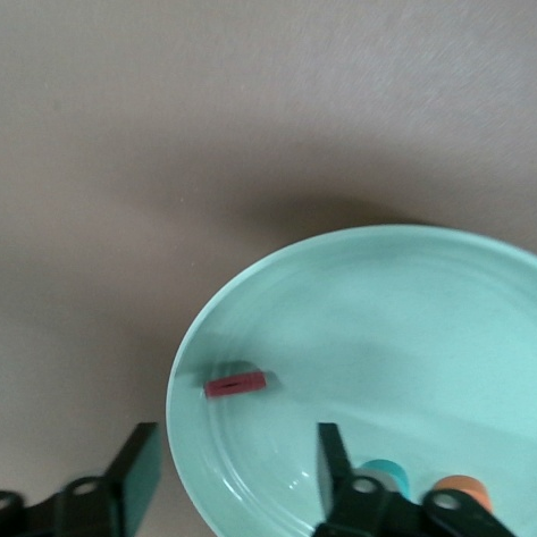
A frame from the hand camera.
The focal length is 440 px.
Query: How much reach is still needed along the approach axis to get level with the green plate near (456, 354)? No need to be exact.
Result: Ignoring sideways offset, the green plate near (456, 354) is ahead of the fingertips along the gripper's pointing direction by 2 cm.
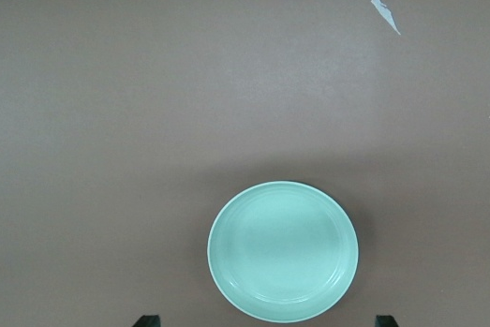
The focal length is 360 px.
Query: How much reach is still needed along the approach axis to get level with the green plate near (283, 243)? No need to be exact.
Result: Ignoring sideways offset, the green plate near (283, 243) is ahead of the fingertips along the gripper's pointing direction by 32 cm.
